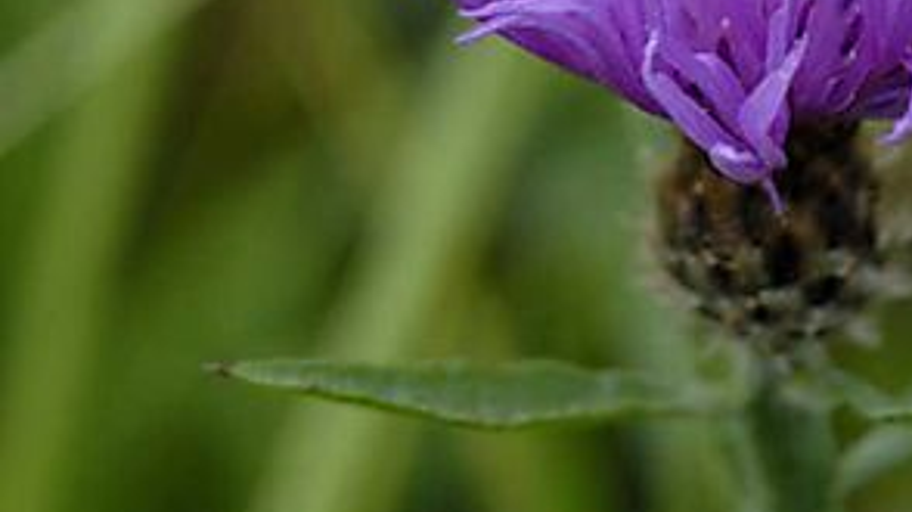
### What distance separates the green leaf @ <479, 392> from the camera, in meters? Roughly is fine. Tell me briefly.
0.17 m.

### How far away does the spot at pixel <773, 318> sit from the point where this was shot, in meters? Roughly is fine. Tell me briefly.
About 0.17 m from the camera.

### Are the camera and the spot at pixel <749, 44> less than 0.3 m apart? Return a boolean.
True

### Estimate the distance between the camera and the spot at pixel <628, 44>. I need it in meters. Roughly is fine. Answer in a sentence.
I'd estimate 0.16 m.

### Depth reading at the spot at pixel <649, 41>, in meters? Roughly is fine. Tell me briefly.
Approximately 0.16 m.

